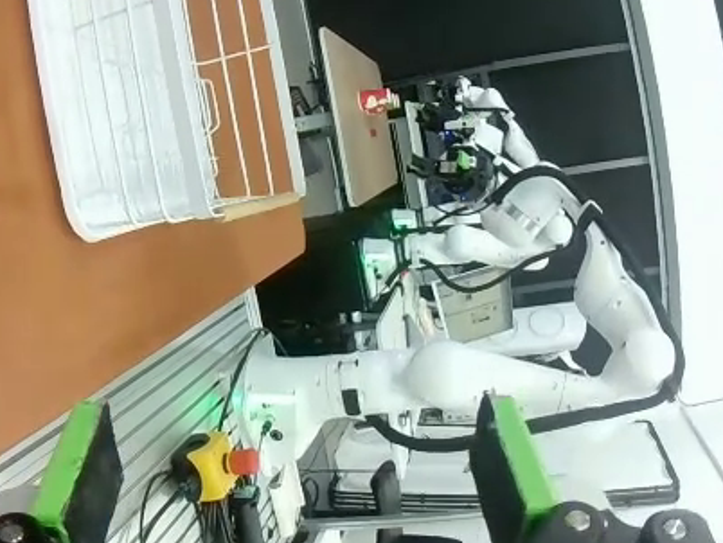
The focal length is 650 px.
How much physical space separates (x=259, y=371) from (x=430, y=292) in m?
2.26

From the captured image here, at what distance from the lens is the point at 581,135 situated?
4.51 m

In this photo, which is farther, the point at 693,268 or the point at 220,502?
the point at 693,268

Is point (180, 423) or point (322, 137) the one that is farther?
point (322, 137)

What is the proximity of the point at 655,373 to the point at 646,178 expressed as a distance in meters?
3.90

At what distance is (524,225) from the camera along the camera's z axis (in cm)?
122.3

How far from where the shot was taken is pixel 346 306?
2.21 metres

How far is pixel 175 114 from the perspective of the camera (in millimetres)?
490

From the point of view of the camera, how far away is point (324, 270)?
221.6 centimetres

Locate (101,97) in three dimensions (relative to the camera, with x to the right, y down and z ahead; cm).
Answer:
(-25.8, -17.3, 59.9)

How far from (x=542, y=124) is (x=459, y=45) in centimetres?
85.7

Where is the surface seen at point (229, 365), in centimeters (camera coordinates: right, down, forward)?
(-21.8, 15.9, 106.6)

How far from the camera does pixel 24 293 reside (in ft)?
1.52

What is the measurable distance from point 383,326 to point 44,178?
71.13 inches

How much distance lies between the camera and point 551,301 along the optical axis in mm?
4614

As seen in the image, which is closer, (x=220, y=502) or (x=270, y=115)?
(x=220, y=502)

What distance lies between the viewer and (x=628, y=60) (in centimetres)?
426.9

